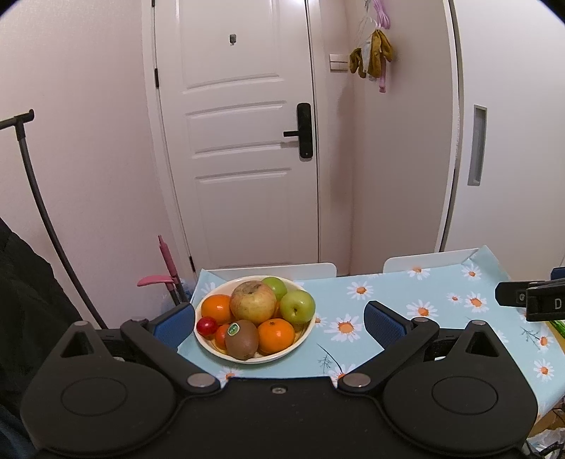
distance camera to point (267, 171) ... 1.282 m
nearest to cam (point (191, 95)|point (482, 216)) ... Point (482, 216)
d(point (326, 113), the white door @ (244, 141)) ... 0.422 m
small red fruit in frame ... YES
